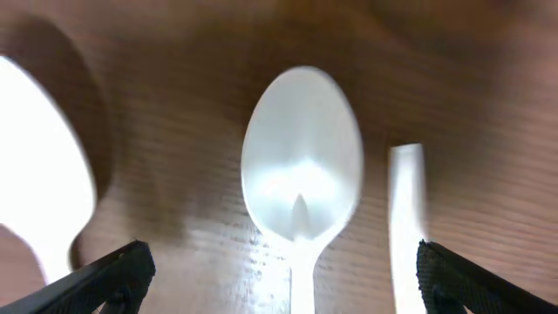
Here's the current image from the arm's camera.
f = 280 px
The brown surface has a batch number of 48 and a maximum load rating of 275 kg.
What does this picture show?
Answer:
A close-up of white utensils, including a spoon in the middle, lying on a shiny dark brown surface, with dark gripper fingertips at the bottom corners.
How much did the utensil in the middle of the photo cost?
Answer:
Can't tell from the photo
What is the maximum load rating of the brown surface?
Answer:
275 kg
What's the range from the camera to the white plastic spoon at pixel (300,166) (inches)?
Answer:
3.6 inches
